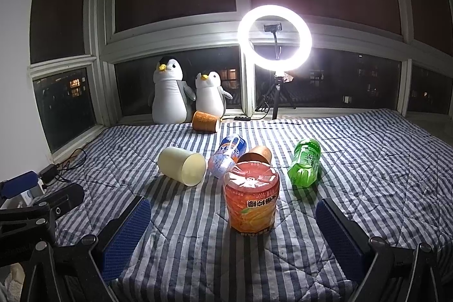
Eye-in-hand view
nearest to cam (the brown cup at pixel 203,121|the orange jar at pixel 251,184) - the orange jar
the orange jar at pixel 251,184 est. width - 7 cm
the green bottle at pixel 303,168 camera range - 38 cm
